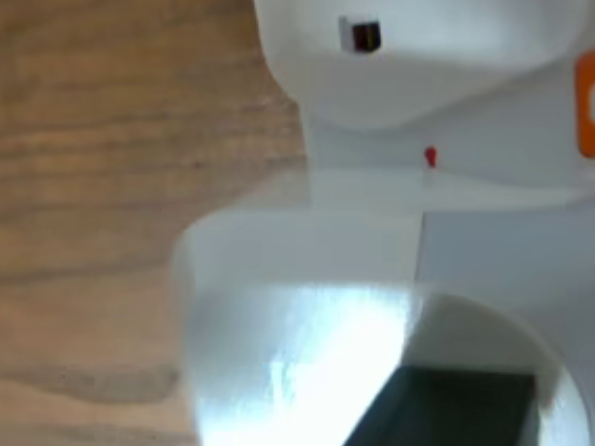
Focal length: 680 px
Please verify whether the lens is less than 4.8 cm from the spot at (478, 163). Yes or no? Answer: No.
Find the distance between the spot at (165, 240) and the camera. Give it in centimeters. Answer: The spot at (165, 240) sits about 16.3 cm away.
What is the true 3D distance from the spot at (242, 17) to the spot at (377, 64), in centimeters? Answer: Straight line: 4.7 cm.
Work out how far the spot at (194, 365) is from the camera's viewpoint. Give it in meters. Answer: I'd estimate 0.096 m.
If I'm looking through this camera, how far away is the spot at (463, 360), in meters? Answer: Somewhere near 0.078 m.
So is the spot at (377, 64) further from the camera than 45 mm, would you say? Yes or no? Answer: Yes.
